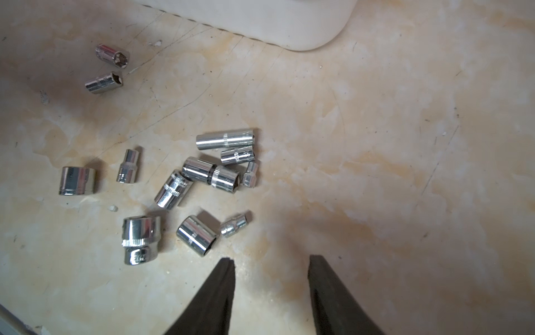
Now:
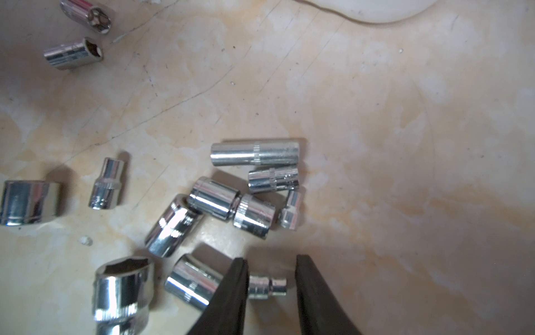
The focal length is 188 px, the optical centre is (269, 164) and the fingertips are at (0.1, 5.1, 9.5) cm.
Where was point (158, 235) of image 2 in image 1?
[163, 194]
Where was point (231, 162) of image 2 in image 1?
[209, 146]
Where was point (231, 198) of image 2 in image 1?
[209, 168]
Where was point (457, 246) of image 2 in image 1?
[362, 192]
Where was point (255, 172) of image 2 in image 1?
[225, 151]
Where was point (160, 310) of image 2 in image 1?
[165, 251]
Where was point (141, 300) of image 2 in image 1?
[153, 237]
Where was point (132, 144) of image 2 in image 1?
[144, 140]
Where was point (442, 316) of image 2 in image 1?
[353, 239]
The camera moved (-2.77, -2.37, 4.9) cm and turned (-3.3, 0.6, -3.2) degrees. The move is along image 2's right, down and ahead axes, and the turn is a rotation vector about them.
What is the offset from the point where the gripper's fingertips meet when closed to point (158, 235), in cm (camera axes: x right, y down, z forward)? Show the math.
Same point in image 1: (163, 194)
Lens distortion: small
Corrected for the turn = (163, 194) rotated by (3.3, -0.6, 3.2) degrees = (160, 177)
Shift in y = 177 − 235 = -58 px
Pixels from centre = 177 − 164 = 13 px
Depth = (focal length × move down − pixels from centre × move ahead) ÷ shift = (188 × (-2.37) − 13 × 4.9) ÷ (-58) = (-445.56 − 63.7) ÷ (-58) = -509.26 ÷ (-58) = 8.8 cm
Right of the camera ≈ -5.2 cm
Down from the camera ≈ 3.1 cm
Offset = (right, down, depth) − fingertips = (-5.2, 3.1, 8.8) − (0.1, 5.1, 9.5) = (-5.3, -2.0, -0.7) cm
Is that point where the fingertips would close? no
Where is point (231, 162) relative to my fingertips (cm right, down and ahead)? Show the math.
Same point in image 1: (209, 146)
Lens distortion: small, but non-square pixels can throw off triangulation
Depth by eye ≈ 10.0 cm
Right of the camera = (x − centre x) × depth ÷ focal length = (231 − 269) × 10.0 ÷ 188 = -2.0 cm
Down from the camera = (y − centre y) × depth ÷ focal length = (162 − 164) × 10.0 ÷ 188 = -0.1 cm
Offset = (right, down, depth) − fingertips = (-2.0, -0.1, 10.0) − (0.1, 5.1, 9.5) = (-2.1, -5.2, 0.5) cm
Is that point where the fingertips would close? no
